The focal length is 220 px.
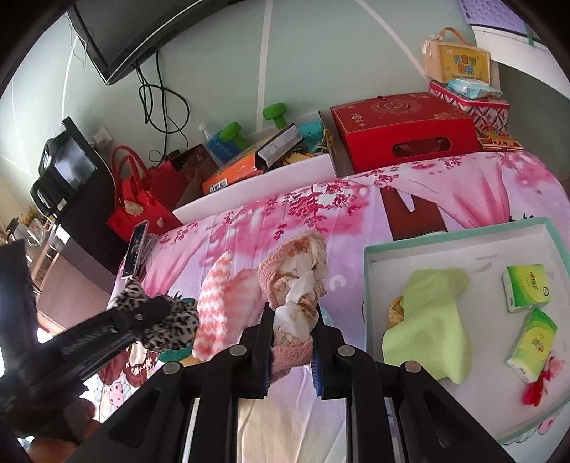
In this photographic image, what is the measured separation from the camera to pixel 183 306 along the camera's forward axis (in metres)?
0.180

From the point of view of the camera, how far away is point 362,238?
0.284 m

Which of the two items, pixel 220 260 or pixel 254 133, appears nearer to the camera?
pixel 220 260

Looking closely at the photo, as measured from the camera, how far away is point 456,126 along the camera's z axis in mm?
317

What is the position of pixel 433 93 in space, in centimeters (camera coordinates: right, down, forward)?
(43.4, -47.7, 41.9)

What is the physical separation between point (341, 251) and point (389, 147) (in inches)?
10.92

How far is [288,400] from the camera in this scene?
192mm

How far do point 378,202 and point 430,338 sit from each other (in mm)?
223

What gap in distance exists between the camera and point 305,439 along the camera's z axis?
0.158 m

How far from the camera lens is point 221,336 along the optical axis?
24.6cm

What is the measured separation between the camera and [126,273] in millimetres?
452

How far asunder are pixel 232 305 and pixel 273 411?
136 millimetres

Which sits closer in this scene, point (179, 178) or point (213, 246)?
point (213, 246)

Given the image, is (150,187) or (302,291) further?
(150,187)

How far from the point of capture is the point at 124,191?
0.496 m

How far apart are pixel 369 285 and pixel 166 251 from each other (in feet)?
1.467

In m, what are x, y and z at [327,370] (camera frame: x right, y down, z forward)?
(0.014, 0.043, 0.070)

